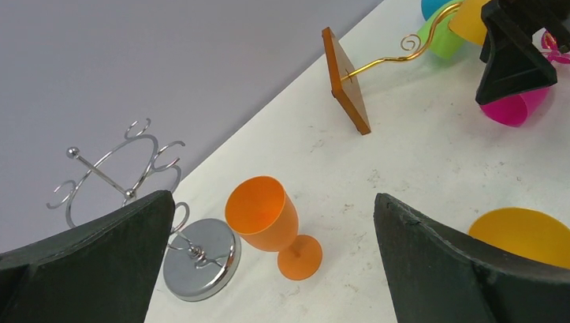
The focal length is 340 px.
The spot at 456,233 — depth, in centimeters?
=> About 9.6 cm.
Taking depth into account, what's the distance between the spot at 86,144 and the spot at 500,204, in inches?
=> I'd say 26.7 in.
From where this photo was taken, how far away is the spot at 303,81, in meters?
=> Roughly 0.821 m.
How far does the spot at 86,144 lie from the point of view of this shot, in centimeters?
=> 60.8 cm from the camera.
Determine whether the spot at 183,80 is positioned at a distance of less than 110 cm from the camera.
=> Yes.
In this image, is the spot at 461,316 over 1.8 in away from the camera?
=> Yes.
